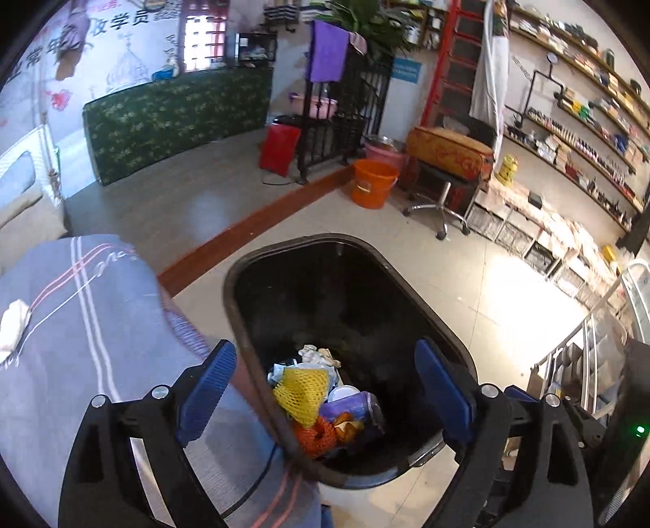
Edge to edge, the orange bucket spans 0.25 metres.
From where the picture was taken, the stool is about 1.44 metres away.
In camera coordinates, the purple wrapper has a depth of 0.38 metres.
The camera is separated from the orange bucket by 1.42 metres.
